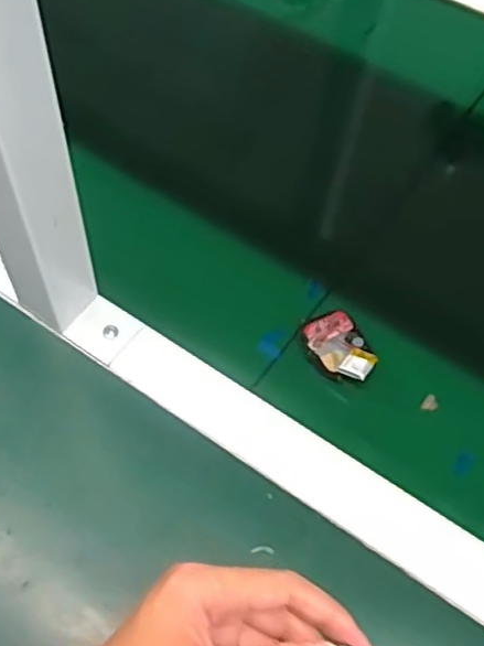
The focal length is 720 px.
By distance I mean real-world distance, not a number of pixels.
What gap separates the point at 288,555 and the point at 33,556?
15.0 cm

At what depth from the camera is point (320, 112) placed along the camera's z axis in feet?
2.520

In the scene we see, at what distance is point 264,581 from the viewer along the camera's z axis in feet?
1.065

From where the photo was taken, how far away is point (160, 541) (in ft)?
1.358

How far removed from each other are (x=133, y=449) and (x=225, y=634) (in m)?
0.138

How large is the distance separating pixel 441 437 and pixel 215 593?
202 mm

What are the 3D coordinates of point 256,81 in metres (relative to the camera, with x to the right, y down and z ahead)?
(0.010, -0.223, 0.702)

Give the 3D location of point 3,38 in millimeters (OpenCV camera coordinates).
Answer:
(-98, -115, 295)

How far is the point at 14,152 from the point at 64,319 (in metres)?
0.151

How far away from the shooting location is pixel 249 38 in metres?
0.677

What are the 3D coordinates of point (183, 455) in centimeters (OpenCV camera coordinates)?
(-3.7, 8.3, 43.6)

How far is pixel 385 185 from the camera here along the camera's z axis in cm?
117.0

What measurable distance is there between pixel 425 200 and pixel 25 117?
90.9cm

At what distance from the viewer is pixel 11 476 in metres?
0.424

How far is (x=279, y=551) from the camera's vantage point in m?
0.411

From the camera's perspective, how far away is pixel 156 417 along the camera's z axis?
444 millimetres

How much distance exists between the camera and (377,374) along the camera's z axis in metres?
0.476

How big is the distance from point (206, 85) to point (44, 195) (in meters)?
0.351
